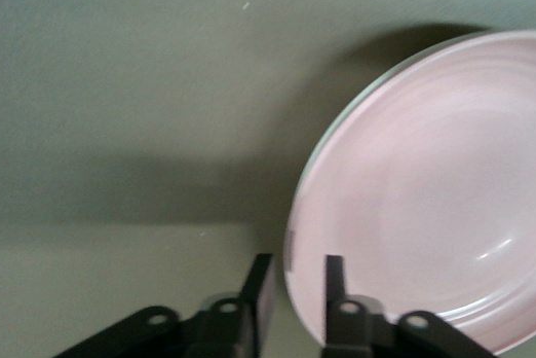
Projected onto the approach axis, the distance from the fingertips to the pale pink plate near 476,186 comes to 0.04 m.
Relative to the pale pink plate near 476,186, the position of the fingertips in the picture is lower.
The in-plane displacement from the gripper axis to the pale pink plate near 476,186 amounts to 0.09 m to the right and 0.04 m up.
